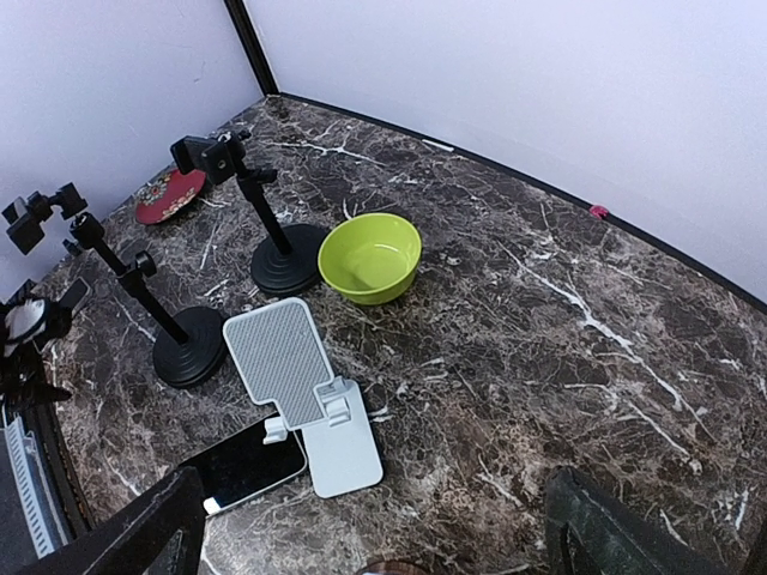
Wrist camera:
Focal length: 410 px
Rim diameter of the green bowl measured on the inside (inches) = 4.2
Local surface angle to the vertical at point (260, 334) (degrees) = 41
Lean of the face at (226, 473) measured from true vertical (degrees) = 87
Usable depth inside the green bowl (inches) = 1.6
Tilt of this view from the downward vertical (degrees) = 38
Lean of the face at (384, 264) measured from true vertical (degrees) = 79
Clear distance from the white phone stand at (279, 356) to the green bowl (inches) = 2.9
